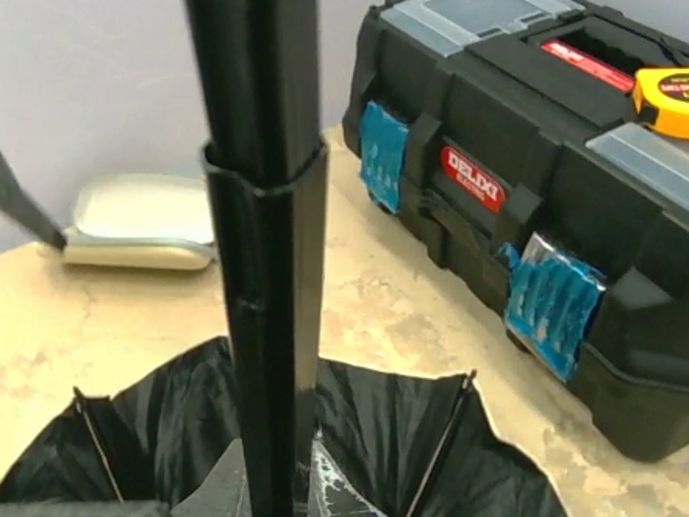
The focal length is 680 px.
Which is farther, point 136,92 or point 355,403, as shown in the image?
point 136,92

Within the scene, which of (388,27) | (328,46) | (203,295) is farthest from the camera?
(328,46)

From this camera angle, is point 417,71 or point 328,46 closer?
point 417,71

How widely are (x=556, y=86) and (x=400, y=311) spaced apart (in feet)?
0.78

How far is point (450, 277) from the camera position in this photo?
2.129 ft

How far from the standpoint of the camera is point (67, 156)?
0.72 m

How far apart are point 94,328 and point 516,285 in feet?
1.27

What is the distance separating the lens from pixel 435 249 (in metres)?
0.64

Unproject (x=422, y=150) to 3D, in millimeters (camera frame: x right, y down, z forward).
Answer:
(61, -86, 552)

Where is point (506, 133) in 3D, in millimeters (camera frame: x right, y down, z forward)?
(112, -87, 481)

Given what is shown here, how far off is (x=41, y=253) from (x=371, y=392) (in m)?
0.43

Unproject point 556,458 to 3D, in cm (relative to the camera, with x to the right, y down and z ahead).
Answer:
(15.3, 14.6, 50.4)

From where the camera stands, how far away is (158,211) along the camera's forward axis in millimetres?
710

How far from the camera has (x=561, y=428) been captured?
521 mm

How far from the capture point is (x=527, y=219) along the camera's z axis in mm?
467

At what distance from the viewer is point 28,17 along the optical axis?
0.62 metres

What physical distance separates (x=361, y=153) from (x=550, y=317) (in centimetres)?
25.2

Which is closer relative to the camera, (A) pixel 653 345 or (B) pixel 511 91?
(A) pixel 653 345

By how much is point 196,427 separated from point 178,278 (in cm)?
22.9

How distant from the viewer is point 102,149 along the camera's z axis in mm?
738

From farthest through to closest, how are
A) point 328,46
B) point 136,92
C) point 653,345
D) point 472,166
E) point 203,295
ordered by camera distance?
1. point 328,46
2. point 136,92
3. point 203,295
4. point 472,166
5. point 653,345

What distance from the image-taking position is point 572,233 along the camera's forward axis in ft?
1.47

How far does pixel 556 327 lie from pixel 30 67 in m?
0.54
